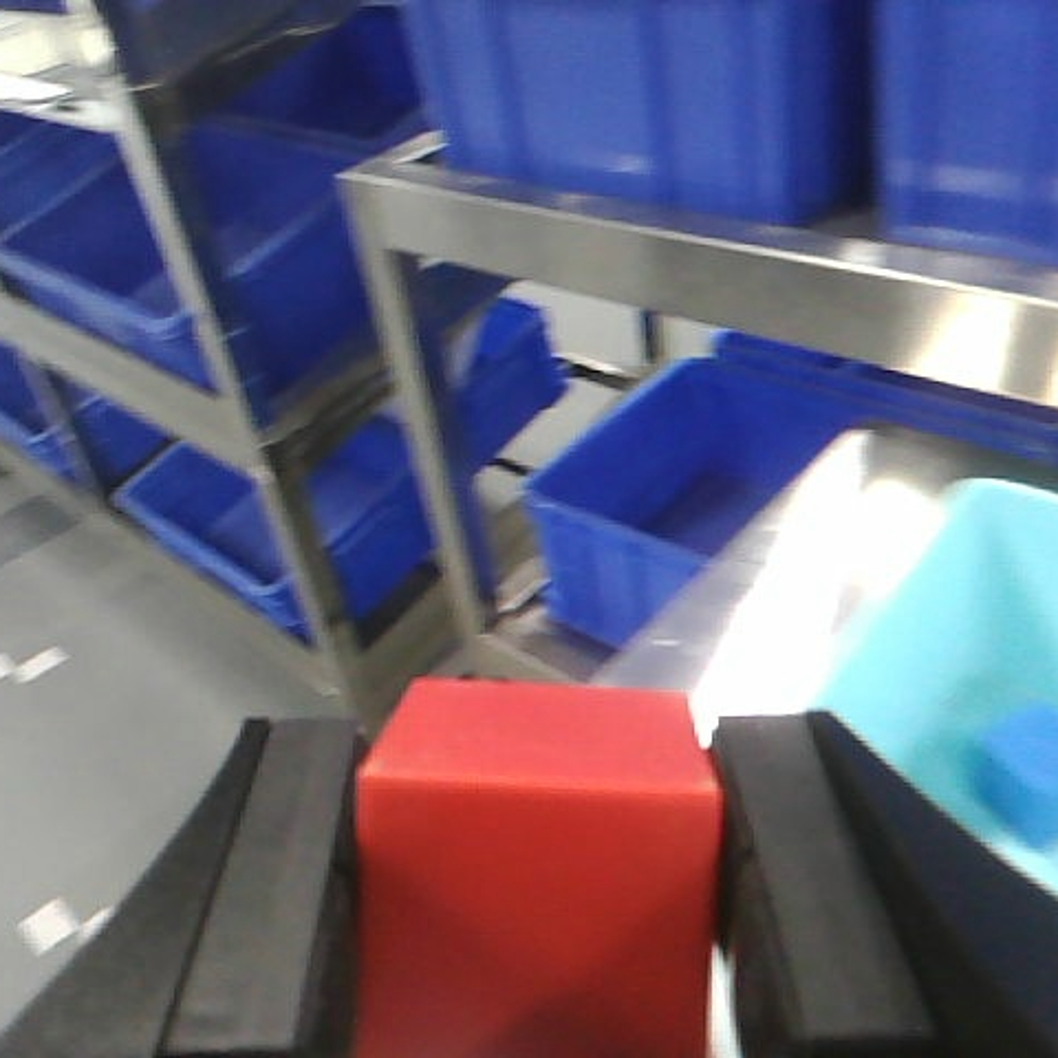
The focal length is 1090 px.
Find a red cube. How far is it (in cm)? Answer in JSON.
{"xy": [541, 821], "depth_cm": 9.6}
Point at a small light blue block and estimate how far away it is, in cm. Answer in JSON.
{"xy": [1041, 770], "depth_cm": 39.6}
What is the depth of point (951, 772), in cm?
43.0
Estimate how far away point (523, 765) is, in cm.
9.7
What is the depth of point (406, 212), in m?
0.831
